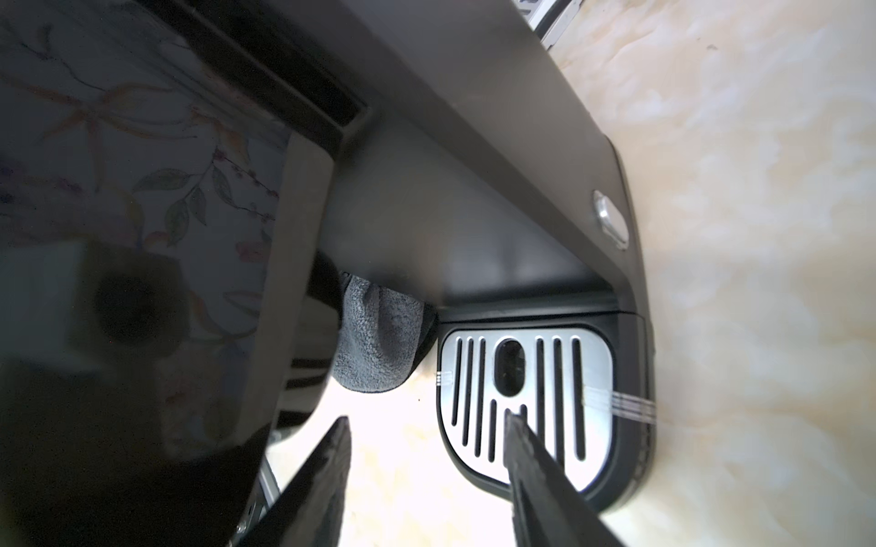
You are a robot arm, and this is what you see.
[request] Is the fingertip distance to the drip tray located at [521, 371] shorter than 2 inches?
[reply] Nope.
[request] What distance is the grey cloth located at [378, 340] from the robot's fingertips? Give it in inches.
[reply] About 4.2 inches from the grey cloth located at [378, 340].
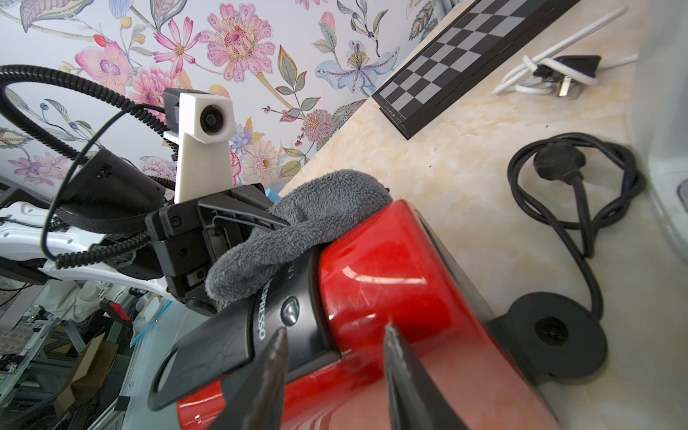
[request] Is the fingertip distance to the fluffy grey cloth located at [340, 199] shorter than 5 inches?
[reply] Yep.
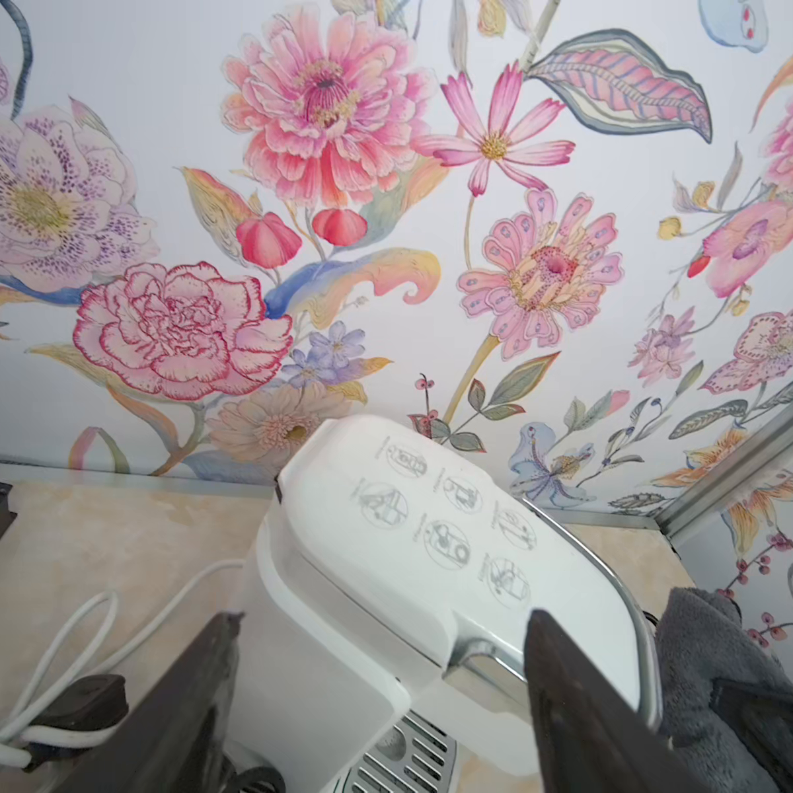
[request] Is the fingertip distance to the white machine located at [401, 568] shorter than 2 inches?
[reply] Nope.
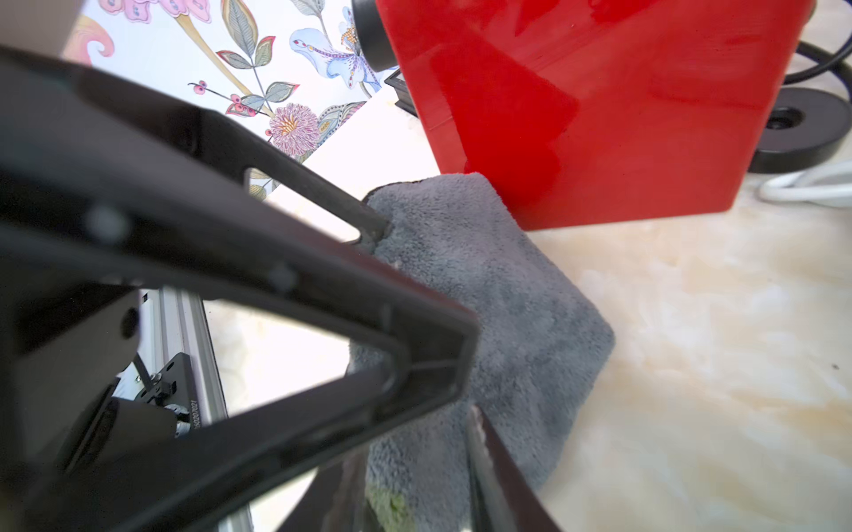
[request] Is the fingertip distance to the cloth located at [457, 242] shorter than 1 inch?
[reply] Nope.
